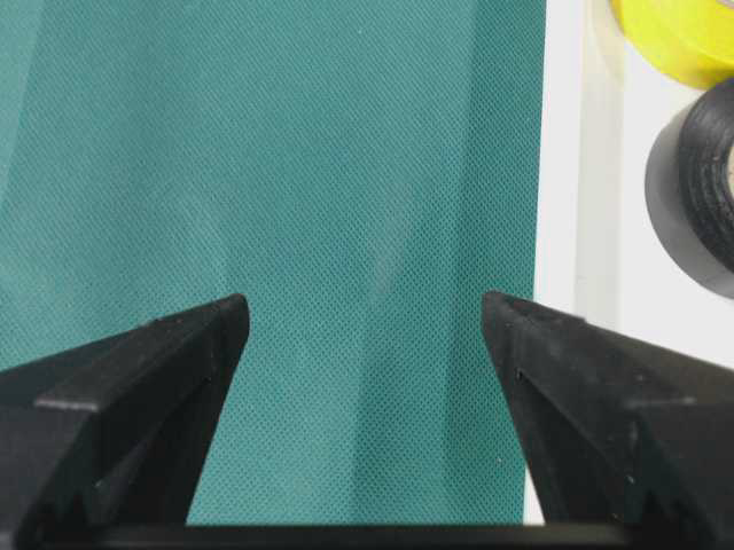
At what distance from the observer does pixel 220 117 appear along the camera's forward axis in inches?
9.11

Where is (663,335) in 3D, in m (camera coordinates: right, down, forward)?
(0.095, 0.016, 0.235)

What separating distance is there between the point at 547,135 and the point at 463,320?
0.065m

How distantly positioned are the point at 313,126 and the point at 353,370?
7.8 cm

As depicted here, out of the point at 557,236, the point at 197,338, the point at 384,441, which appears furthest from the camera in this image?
the point at 384,441

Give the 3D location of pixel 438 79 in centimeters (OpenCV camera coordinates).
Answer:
(2.5, -6.7, 24.3)

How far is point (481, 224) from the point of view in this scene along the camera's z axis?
0.236 m

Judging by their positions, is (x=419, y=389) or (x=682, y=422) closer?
(x=682, y=422)

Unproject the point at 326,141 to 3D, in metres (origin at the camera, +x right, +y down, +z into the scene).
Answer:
(-0.011, -0.045, 0.234)

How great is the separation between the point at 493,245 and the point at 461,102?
4.8cm

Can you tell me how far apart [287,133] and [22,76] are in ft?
0.267

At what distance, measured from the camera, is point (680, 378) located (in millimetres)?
95

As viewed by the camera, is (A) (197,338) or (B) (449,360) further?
(B) (449,360)

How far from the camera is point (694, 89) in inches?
9.79

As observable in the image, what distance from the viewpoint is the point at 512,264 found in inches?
9.26

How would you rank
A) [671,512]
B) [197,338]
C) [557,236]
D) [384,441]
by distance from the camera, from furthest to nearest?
[384,441], [557,236], [197,338], [671,512]

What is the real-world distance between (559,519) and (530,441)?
0.016 meters

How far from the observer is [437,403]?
0.738 feet

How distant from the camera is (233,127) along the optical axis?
9.11 inches

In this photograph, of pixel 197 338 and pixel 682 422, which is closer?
pixel 682 422

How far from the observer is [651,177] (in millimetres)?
239

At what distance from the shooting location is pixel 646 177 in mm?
242

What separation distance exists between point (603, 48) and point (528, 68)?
2.7cm
